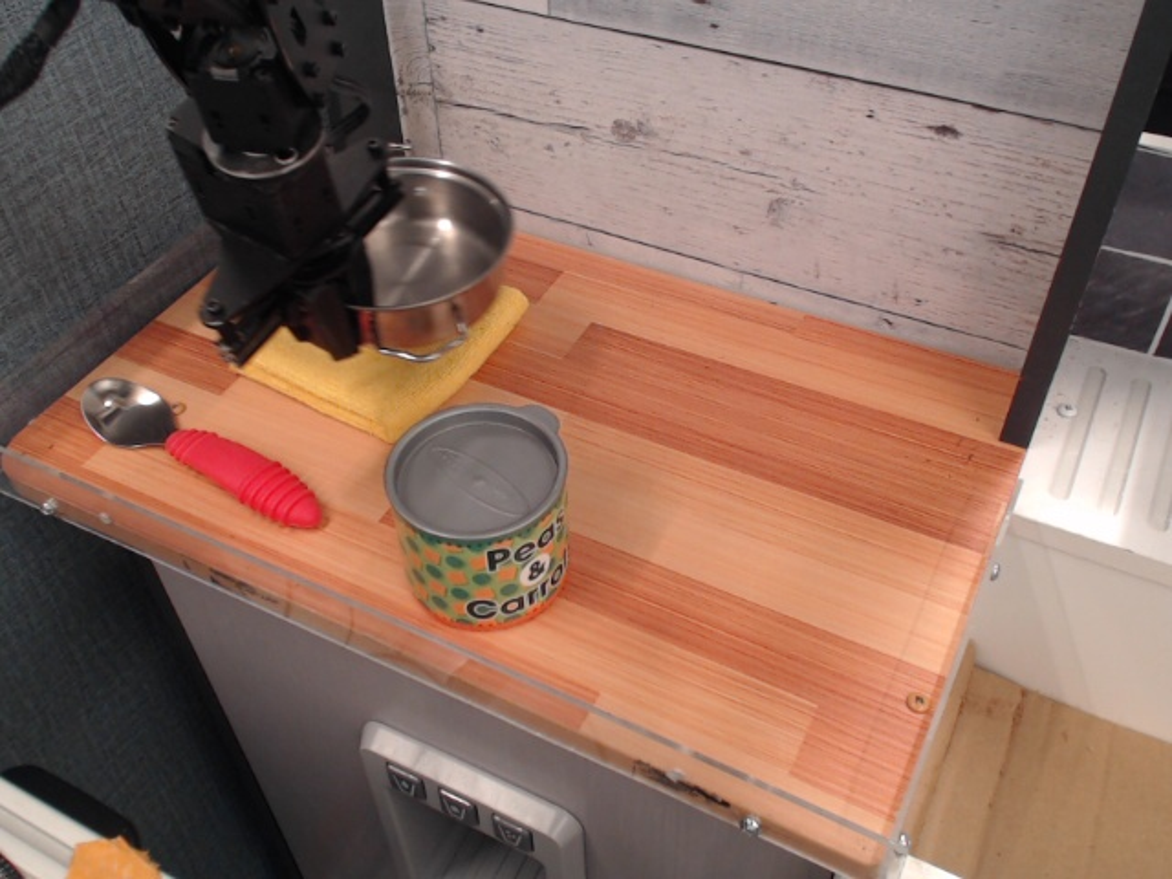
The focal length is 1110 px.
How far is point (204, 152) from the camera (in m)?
0.379
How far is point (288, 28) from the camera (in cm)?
33.2
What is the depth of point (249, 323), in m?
0.413
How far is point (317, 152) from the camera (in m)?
0.375
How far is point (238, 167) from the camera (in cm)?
36.7
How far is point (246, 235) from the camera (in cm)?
41.0
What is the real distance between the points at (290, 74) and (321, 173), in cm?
5.4
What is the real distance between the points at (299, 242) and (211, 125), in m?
0.054
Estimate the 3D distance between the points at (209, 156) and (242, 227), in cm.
4.0
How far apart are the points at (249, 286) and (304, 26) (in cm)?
9.6
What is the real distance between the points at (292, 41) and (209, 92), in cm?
3.4
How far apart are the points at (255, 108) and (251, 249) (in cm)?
6.8
